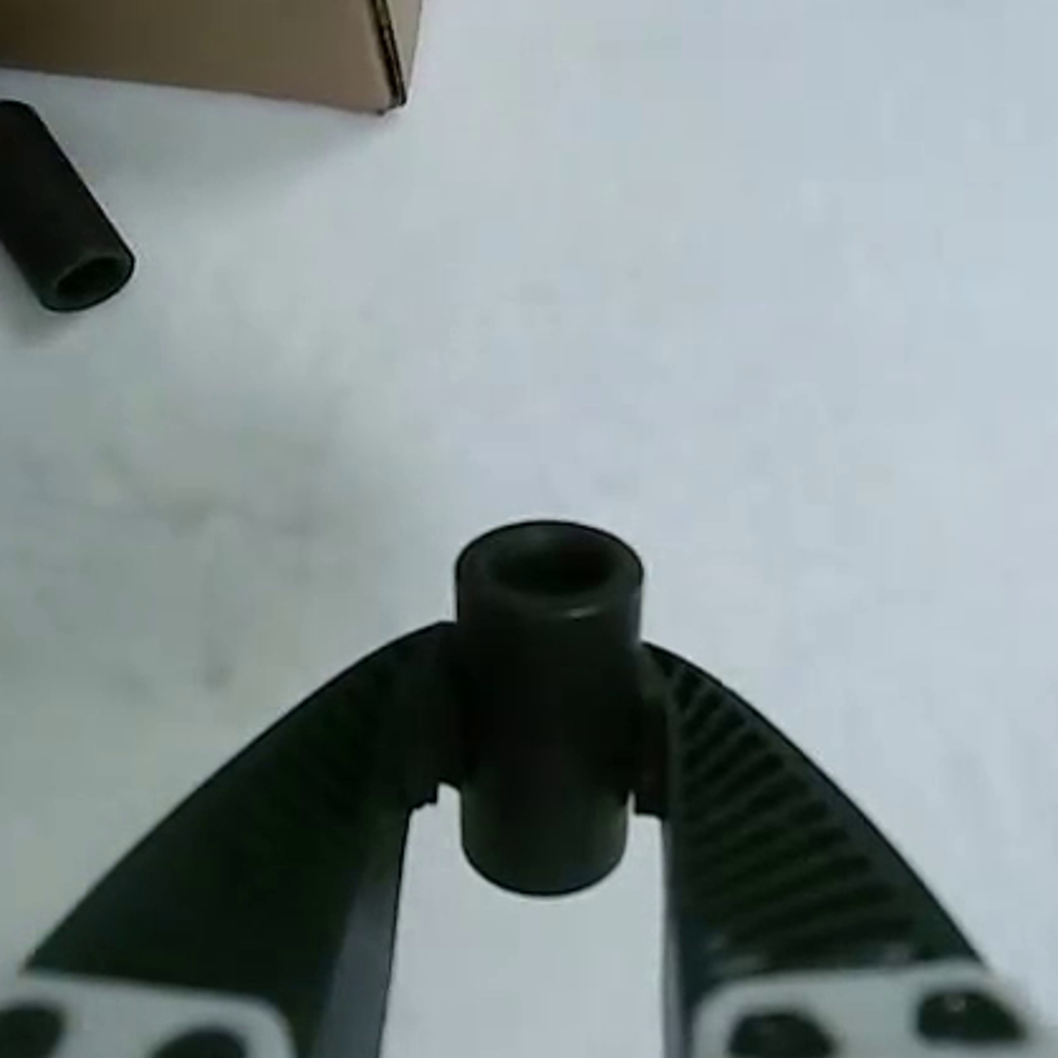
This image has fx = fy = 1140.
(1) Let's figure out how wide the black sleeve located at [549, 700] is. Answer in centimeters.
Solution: Close to 2.1 centimeters.
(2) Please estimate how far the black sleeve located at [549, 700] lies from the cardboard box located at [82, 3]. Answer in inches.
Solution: approx 6.2 inches
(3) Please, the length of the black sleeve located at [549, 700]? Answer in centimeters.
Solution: close to 4.4 centimeters
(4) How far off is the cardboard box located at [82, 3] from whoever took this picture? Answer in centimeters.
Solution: The camera is 19.9 centimeters from the cardboard box located at [82, 3].
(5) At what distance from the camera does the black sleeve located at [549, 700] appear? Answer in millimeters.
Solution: 121 millimeters.
